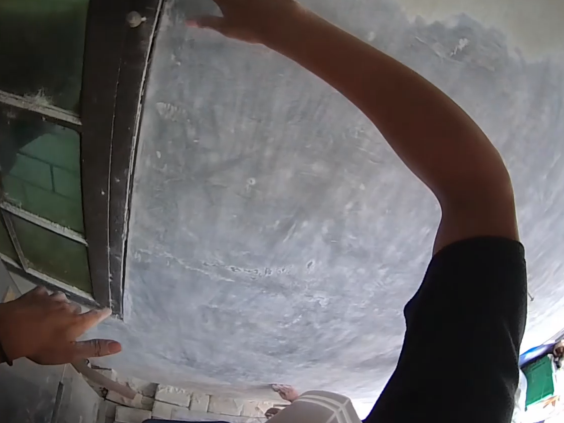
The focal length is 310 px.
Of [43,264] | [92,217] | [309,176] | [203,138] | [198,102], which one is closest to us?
[198,102]

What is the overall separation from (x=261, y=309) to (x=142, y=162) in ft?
1.692

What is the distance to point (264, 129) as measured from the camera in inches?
17.30

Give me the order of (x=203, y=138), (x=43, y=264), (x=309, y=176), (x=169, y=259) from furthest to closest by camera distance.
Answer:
1. (x=43, y=264)
2. (x=169, y=259)
3. (x=309, y=176)
4. (x=203, y=138)

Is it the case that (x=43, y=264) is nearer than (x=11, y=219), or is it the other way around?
(x=11, y=219)

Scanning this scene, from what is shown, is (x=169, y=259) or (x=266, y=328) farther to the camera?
(x=266, y=328)

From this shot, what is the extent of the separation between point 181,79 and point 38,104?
292 millimetres

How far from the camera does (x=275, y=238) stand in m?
0.605

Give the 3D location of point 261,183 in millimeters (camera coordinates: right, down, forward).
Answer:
(-33, -47, 511)

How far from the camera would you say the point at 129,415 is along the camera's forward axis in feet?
4.337

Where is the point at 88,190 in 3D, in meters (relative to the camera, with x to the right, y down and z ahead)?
(-0.389, -0.036, 0.534)

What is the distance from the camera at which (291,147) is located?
1.513ft

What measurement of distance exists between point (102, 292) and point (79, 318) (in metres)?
0.649

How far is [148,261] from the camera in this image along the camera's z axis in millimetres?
676

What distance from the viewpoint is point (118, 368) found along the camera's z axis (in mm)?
1492

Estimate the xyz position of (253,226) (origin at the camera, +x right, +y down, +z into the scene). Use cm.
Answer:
(-5.4, 2.8, 58.2)

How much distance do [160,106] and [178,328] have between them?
0.789m

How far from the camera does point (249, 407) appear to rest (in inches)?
65.06

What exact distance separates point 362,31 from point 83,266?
34.53 inches

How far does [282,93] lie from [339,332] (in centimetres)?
79.0

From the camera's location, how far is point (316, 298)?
770mm

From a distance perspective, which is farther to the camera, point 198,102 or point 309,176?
point 309,176

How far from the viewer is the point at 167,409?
1466 mm
